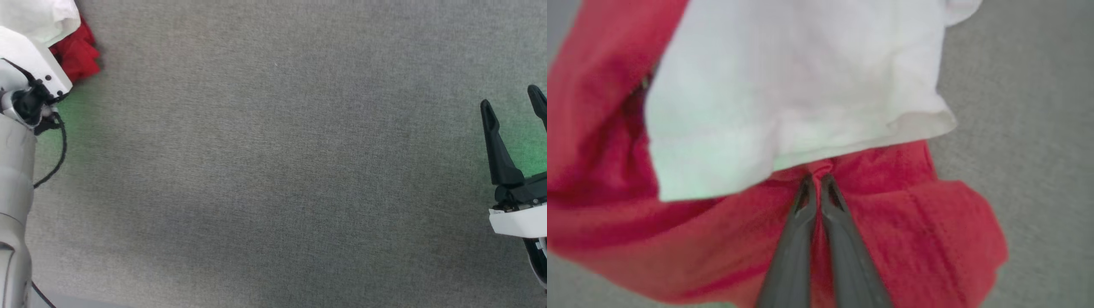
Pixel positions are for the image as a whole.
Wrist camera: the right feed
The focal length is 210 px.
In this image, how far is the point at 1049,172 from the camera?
0.11 meters

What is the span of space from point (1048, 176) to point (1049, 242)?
0.04m

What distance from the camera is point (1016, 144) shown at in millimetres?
114

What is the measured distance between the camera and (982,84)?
0.12m

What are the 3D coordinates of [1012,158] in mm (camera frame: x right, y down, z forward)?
(107, -4, 112)

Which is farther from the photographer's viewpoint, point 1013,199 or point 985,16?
point 985,16

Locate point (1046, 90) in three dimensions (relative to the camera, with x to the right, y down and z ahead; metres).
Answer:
(0.141, -0.046, 0.122)

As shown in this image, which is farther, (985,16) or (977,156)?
(985,16)

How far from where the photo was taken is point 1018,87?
0.398 ft

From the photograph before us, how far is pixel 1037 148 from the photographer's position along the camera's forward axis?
113mm

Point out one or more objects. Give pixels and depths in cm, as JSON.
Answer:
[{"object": "grey fabric-covered counter", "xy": [1017, 85], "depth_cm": 12.1}]

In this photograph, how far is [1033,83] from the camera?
12.2cm

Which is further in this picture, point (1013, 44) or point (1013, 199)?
point (1013, 44)

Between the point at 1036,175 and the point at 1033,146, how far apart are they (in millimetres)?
17

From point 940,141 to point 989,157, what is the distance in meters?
0.03

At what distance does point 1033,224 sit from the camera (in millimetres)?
105

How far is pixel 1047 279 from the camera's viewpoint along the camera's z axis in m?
0.10

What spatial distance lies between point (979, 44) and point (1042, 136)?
67 mm
